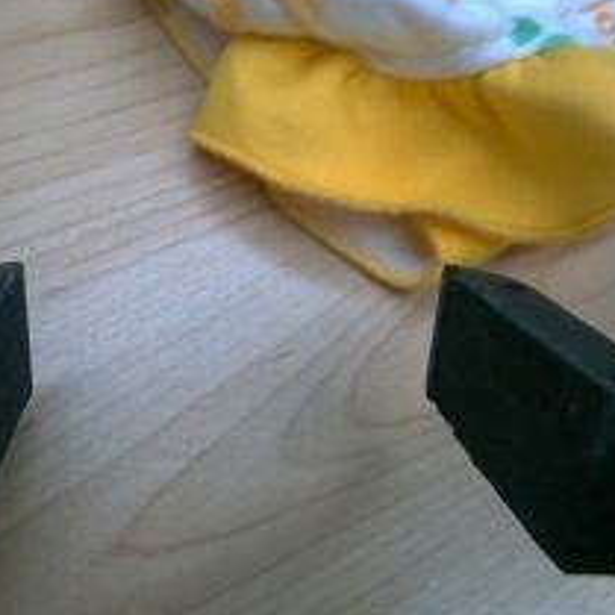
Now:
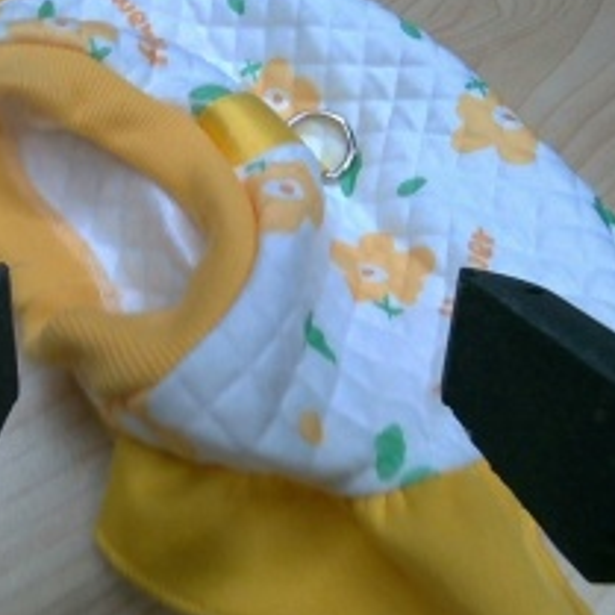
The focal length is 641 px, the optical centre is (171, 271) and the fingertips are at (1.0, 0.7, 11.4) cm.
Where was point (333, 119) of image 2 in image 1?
out of view
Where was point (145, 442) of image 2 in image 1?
[261, 31]
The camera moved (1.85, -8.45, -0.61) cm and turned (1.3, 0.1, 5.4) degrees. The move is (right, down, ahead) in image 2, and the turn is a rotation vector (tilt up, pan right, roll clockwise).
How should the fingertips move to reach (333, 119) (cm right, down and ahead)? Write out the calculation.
Match in image 1: out of view, so can't triangulate
Depth by eye ≈ 20.1 cm
Right of the camera = (x − centre x) × depth ÷ focal length = (333 − 171) × 20.1 ÷ 641 = 5.1 cm
Down from the camera = (y − centre y) × depth ÷ focal length = (119 − 271) × 20.1 ÷ 641 = -4.8 cm
Offset = (right, down, depth) − fingertips = (5.1, -4.8, 20.1) − (1.0, 0.7, 11.4) = (4.1, -5.5, 8.7) cm
Would closing now pinch that exact spot? no
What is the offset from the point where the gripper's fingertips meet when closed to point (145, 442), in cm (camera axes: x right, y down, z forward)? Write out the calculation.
Match in image 1: (261, 31)
Lens distortion: small
Corrected for the turn = (261, 31) rotated by (-1.3, -0.1, -5.4) degrees = (237, 40)
Shift in y = 40 − 442 = -402 px
Pixels from centre = 40 − 271 = -231 px
Depth = (focal length × move down − pixels from centre × move ahead) ÷ shift = (641 × (-8.45) − (-231) × (-0.61)) ÷ (-402) = (-5416.45 − 140.91) ÷ (-402) = -5557.36 ÷ (-402) = 13.8 cm
Right of the camera = (x − centre x) × depth ÷ focal length = (145 − 171) × 13.8 ÷ 641 = -0.6 cm
Down from the camera = (y − centre y) × depth ÷ focal length = (442 − 271) × 13.8 ÷ 641 = 3.7 cm
Offset = (right, down, depth) − fingertips = (-0.6, 3.7, 13.8) − (1.0, 0.7, 11.4) = (-1.6, 3.0, 2.4) cm
Would closing now pinch that exact spot? no
